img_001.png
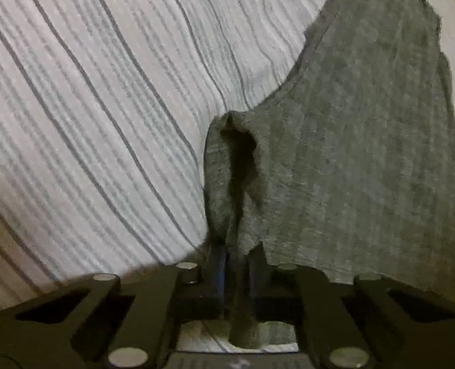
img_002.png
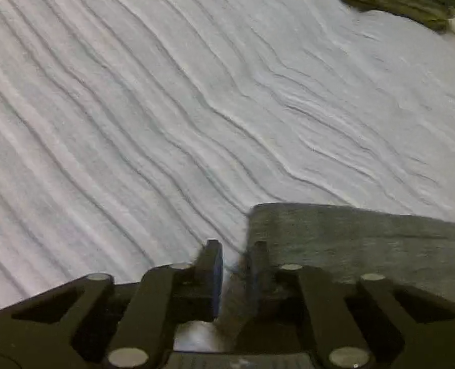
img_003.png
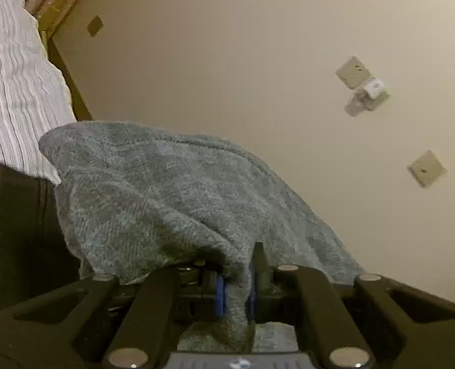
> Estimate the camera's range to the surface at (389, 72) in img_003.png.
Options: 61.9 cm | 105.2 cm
105.2 cm
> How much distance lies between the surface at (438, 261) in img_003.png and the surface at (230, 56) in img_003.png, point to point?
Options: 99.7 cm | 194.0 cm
99.7 cm
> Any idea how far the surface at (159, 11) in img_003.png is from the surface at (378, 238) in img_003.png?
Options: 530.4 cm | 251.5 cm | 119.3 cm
119.3 cm
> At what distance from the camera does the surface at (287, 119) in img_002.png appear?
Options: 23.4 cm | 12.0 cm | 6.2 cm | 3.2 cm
23.4 cm
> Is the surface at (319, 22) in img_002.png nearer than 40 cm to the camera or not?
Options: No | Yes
Yes
